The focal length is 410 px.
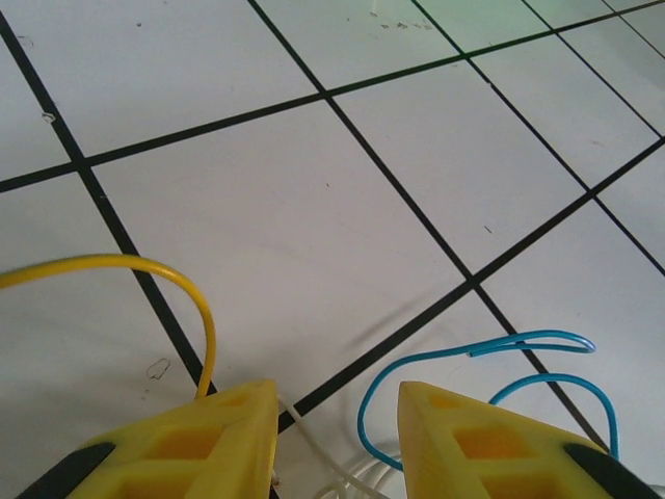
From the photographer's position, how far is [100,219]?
0.123 m

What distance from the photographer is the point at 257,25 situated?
0.607 ft

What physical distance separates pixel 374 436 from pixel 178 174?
4.10 inches

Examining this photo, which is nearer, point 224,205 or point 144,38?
point 224,205

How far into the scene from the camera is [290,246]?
0.139m

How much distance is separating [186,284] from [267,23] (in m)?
0.133

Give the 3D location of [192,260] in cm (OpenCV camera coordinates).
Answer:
(-4.2, 0.3, 12.6)

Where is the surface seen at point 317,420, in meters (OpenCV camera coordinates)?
(-0.004, 0.048, 0.116)

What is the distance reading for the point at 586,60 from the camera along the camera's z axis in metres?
0.271

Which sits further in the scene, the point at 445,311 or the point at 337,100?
the point at 337,100

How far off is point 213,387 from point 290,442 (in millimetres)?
26

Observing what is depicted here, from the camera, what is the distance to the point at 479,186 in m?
0.181

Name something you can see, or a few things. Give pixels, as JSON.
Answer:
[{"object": "blue wire", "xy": [500, 345]}, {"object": "yellow wire", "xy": [156, 268]}, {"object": "whitish wire", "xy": [336, 487]}]

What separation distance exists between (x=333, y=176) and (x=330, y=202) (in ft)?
0.040

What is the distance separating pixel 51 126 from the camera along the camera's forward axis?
0.132 m

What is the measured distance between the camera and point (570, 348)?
0.153 m

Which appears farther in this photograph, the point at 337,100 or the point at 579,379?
the point at 337,100

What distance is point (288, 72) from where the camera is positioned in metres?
0.177
